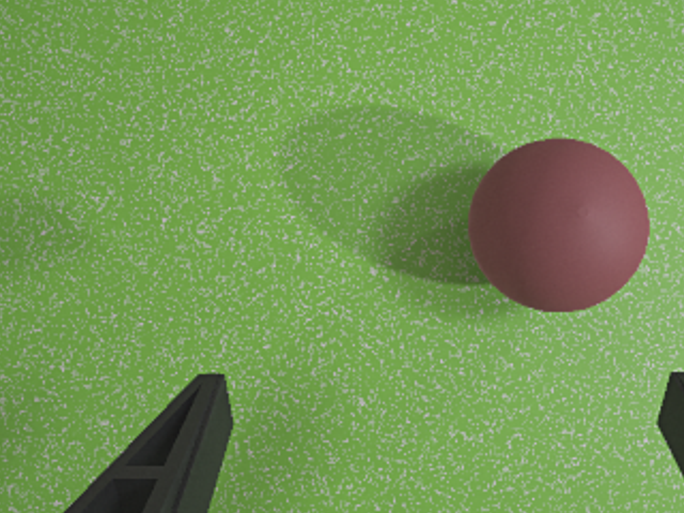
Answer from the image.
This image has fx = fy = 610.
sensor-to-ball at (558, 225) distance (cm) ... 16.7
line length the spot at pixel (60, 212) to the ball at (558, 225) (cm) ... 18.0
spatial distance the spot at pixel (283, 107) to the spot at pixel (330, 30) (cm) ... 3.6
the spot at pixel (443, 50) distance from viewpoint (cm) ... 23.1
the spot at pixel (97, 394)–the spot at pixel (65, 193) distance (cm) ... 7.5
